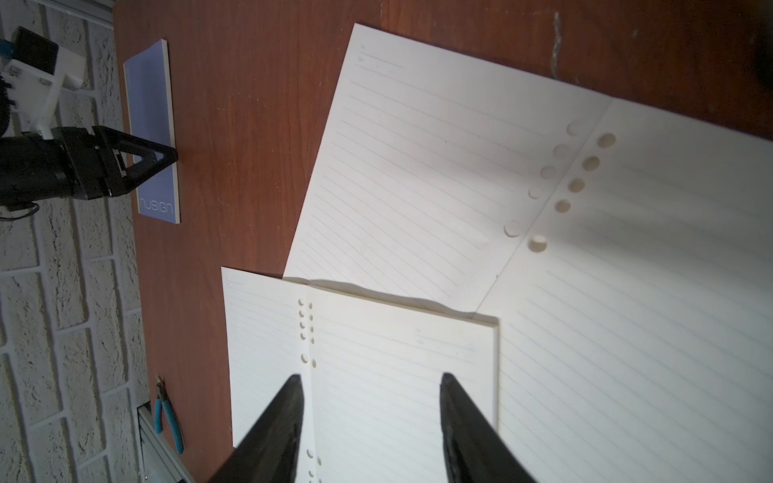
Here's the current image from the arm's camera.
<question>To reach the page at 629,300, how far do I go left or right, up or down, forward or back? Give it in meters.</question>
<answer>right 0.105 / up 0.015 / forward 0.029</answer>
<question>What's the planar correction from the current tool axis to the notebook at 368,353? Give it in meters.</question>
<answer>left 0.008 / down 0.070</answer>
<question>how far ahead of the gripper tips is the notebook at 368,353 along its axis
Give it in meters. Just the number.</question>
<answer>0.080</answer>
